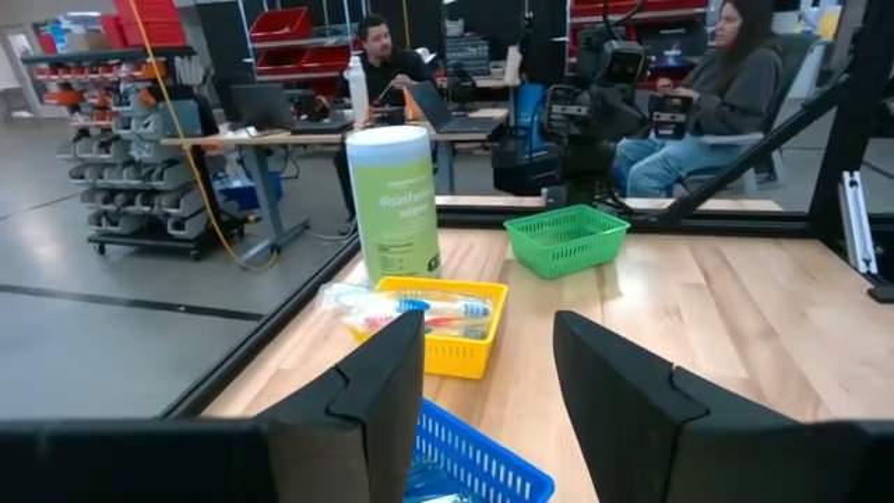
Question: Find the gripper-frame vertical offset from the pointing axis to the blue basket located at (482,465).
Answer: Down 19.5 centimetres

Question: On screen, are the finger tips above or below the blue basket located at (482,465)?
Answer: Above

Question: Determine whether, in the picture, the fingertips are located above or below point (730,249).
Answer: Below

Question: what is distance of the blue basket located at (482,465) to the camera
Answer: 32.1 centimetres

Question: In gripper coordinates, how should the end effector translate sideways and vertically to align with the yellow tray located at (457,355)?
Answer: Left 0.5 centimetres / down 19.3 centimetres

